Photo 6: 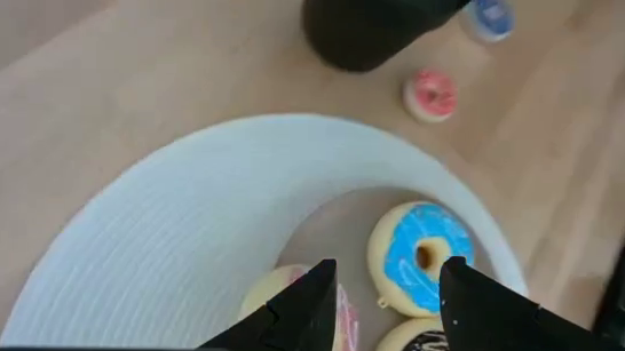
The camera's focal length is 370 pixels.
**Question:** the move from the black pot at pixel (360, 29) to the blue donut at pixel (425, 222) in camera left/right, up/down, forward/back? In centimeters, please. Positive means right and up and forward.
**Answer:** (4.8, -13.3, 0.9)

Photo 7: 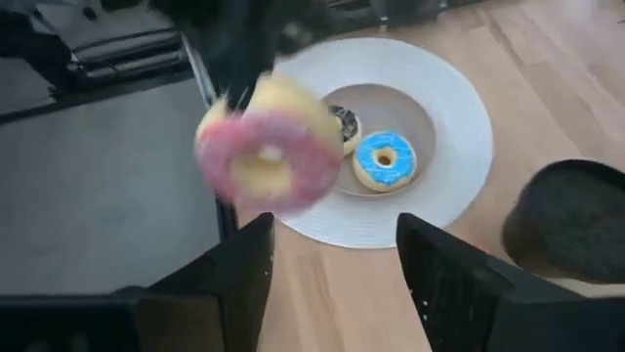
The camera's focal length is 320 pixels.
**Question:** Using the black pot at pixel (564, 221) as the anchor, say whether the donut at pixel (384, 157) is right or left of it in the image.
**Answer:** left

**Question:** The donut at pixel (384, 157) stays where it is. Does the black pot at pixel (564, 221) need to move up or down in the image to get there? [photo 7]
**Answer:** up

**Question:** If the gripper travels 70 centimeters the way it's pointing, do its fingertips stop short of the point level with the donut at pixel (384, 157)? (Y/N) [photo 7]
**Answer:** N

